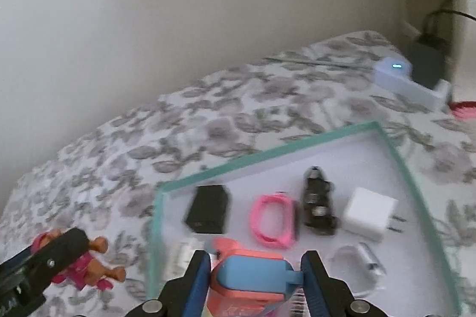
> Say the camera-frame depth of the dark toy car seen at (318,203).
24.3 cm
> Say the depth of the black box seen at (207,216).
28.2 cm
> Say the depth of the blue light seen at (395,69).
31.4 cm
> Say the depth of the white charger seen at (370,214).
22.3 cm
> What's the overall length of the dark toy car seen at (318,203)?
6.9 cm
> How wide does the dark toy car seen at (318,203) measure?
3.0 cm
